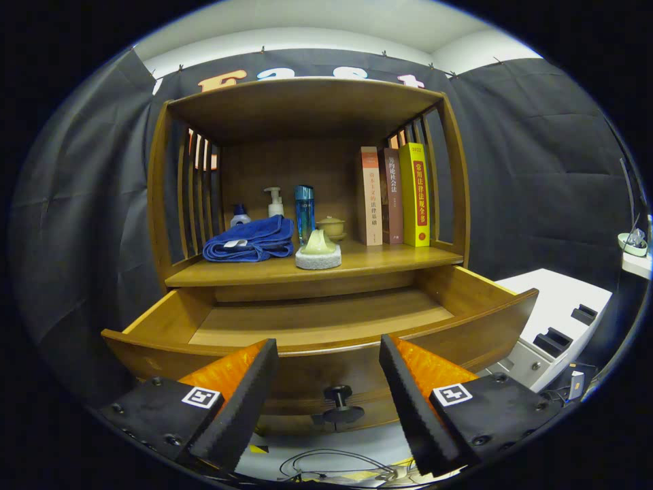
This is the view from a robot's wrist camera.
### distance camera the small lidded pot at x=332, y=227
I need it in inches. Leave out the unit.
23.8

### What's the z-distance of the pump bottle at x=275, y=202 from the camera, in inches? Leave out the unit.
24.7

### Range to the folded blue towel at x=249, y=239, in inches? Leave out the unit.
17.4

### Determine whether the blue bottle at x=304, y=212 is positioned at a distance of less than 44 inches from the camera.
Yes

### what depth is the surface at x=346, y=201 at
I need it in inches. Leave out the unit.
26.9

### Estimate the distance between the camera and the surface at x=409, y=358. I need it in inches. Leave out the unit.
4.2

